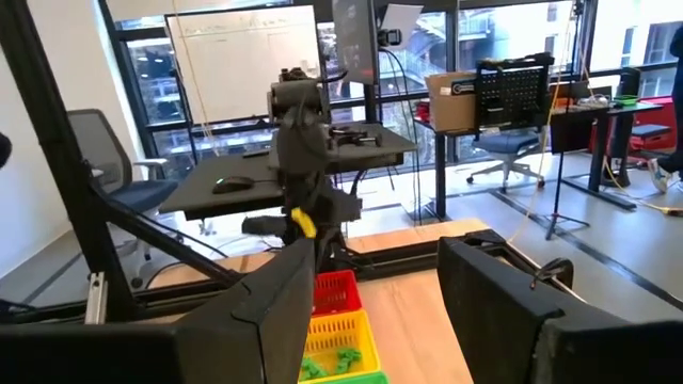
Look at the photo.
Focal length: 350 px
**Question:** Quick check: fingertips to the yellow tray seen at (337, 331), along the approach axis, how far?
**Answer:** Roughly 11.8 in.

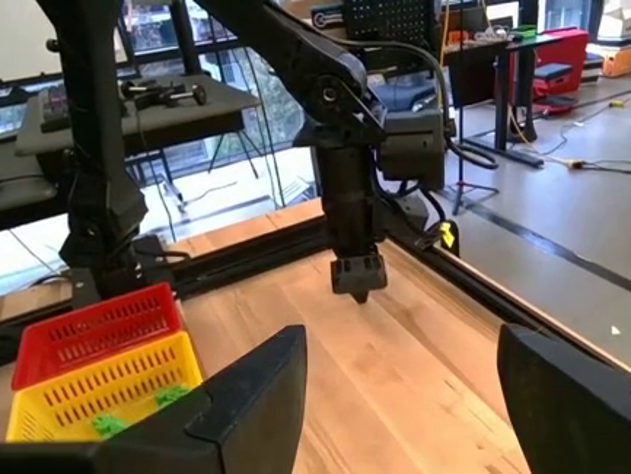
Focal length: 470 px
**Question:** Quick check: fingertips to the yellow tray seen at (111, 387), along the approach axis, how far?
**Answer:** Roughly 11.2 in.

